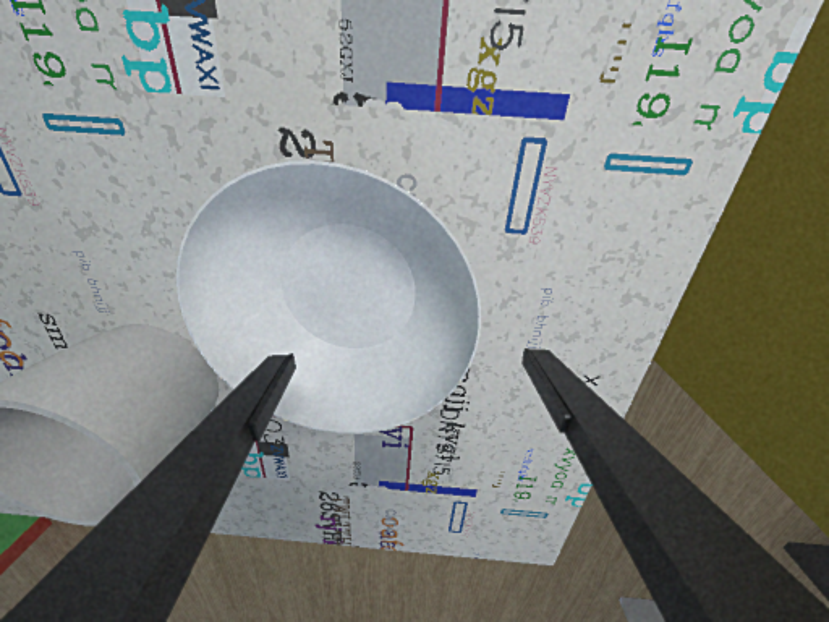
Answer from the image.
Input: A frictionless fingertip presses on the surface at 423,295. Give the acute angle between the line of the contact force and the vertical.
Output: 34 deg
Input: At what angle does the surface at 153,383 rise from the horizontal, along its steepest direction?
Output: 87 deg
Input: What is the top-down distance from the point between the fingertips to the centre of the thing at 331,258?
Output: 40 mm
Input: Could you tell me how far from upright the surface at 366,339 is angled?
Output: 89 deg
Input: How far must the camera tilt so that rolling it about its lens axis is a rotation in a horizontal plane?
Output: 28 deg
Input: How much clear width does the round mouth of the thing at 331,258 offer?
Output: 140 mm
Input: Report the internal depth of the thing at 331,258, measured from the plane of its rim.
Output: 38 mm
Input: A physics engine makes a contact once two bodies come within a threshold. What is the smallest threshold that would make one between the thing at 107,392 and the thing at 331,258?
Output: 39 mm
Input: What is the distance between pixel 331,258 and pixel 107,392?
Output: 127 mm
